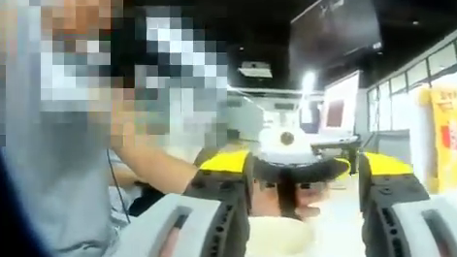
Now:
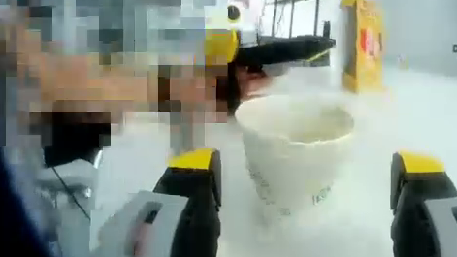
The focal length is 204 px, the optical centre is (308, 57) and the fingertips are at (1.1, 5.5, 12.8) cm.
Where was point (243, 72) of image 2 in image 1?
[298, 188]
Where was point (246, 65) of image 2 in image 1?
[299, 182]
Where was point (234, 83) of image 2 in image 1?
[292, 196]
